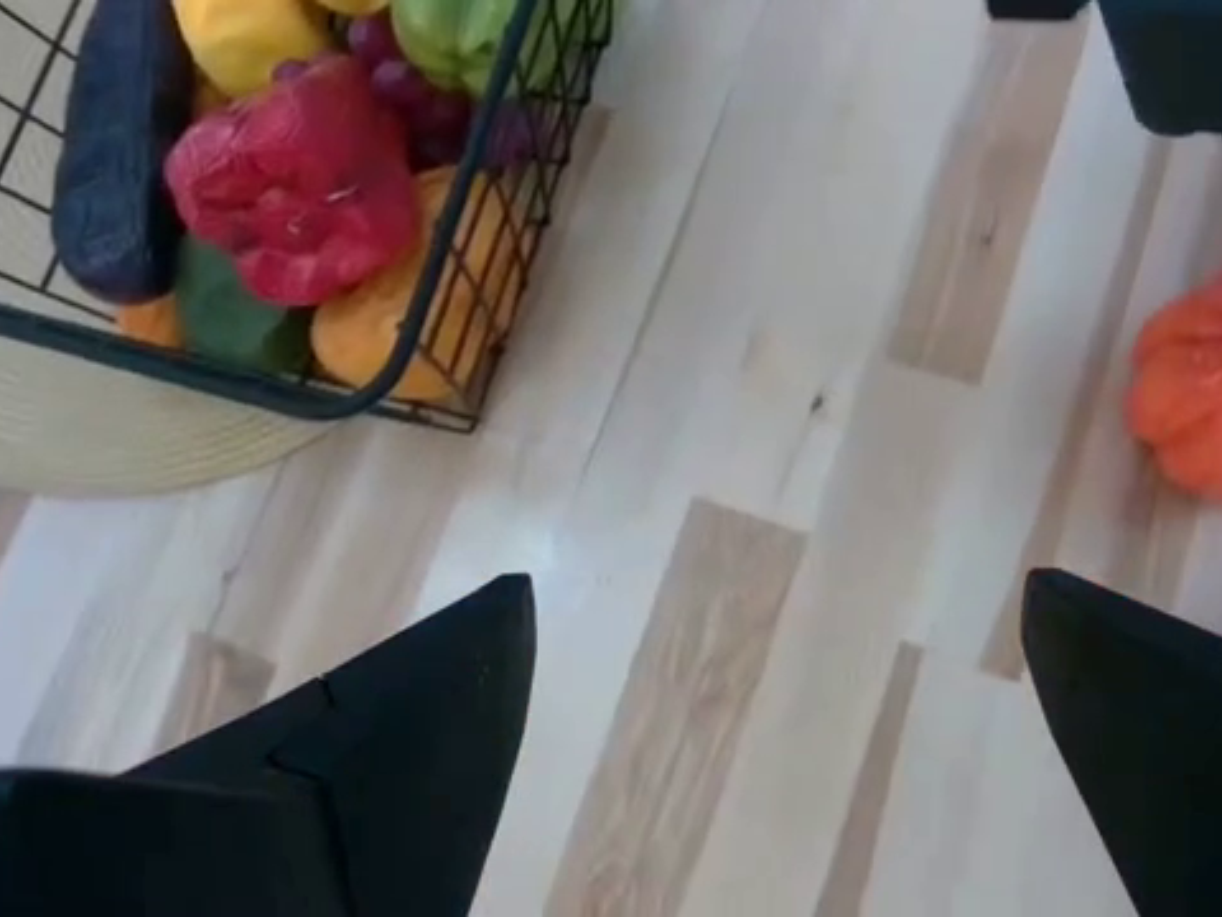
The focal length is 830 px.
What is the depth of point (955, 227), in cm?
32.9
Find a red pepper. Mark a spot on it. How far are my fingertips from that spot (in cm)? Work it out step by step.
Where the fingertips would meet: pixel (779, 611), depth: about 11.0 cm
Red pepper: pixel (283, 169), depth: about 23.8 cm
Forward = object depth - fingertip depth = 23.8 - 11.0 = 12.8 cm
Right of the fingertips: about -13.2 cm
Down from the fingertips: about -10.5 cm
Distance = sqrt(forward^2 + right^2 + down^2) = sqrt(12.8^2 + (-13.2)^2 + (-10.5)^2) = 21.2 cm
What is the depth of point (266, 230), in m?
0.252
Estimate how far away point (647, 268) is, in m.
0.337
